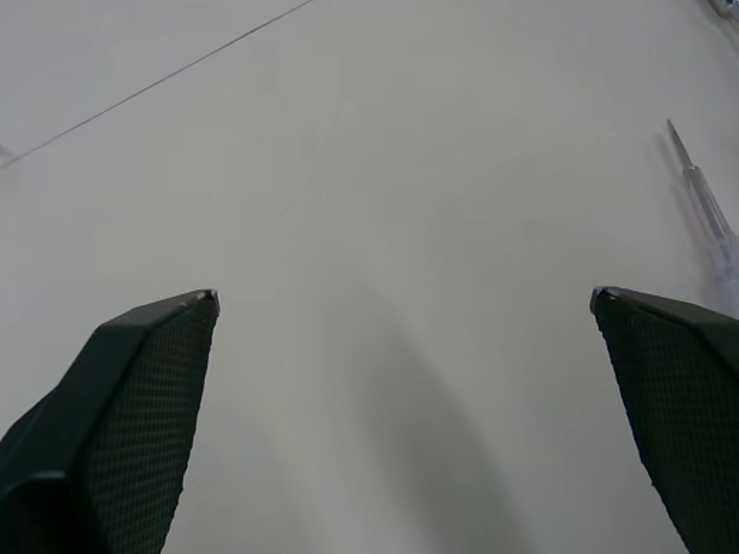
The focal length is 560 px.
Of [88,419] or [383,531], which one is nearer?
[88,419]

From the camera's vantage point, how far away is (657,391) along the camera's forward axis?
0.268ft

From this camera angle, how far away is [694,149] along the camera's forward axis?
193 millimetres

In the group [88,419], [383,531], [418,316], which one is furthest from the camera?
[418,316]

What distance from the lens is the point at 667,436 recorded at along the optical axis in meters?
0.079

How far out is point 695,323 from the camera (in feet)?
0.243

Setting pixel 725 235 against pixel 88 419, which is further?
pixel 725 235

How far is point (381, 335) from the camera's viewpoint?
18.1cm

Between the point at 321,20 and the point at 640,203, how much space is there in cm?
16.8

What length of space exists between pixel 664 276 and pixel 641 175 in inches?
1.61

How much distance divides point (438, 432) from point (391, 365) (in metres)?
0.025

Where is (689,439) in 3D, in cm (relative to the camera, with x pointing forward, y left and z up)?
(7.3, -4.2, -2.1)

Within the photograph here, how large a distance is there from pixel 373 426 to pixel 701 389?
10.9cm

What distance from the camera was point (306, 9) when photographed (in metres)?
0.268

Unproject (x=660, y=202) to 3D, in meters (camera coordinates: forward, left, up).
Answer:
(0.186, -0.097, 0.025)

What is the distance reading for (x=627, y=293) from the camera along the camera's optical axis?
95 millimetres

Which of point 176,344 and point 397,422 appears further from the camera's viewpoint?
point 397,422

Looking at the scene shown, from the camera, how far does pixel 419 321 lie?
0.592 feet

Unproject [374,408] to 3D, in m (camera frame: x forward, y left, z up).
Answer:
(0.170, -0.001, -0.039)

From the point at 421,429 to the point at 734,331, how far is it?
0.104m

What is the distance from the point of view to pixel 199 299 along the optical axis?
0.094 m

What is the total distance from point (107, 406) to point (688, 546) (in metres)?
0.076

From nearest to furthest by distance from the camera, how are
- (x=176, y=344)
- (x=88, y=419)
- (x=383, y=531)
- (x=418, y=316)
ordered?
(x=88, y=419) → (x=176, y=344) → (x=383, y=531) → (x=418, y=316)
